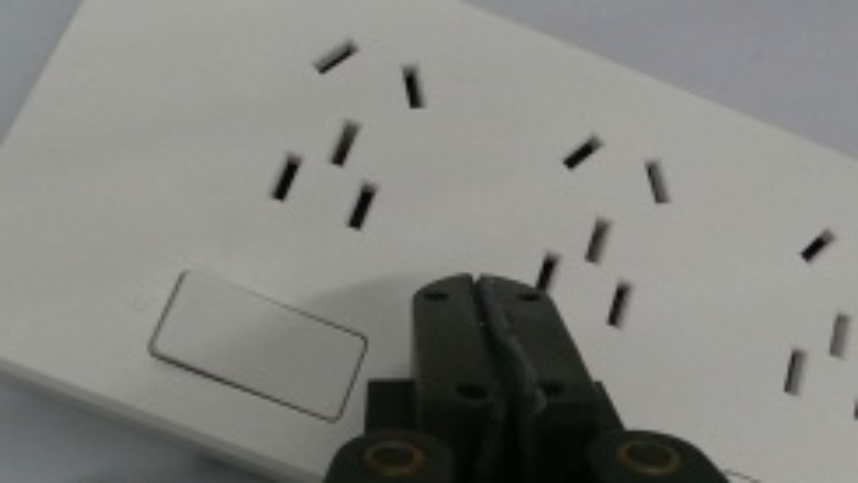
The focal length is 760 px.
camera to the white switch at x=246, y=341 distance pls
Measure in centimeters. 11.2cm
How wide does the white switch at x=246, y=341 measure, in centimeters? 1.4cm
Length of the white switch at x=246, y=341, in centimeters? 2.9cm
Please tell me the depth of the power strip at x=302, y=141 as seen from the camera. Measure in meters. 0.121m
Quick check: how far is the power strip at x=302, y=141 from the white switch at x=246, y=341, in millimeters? 34mm
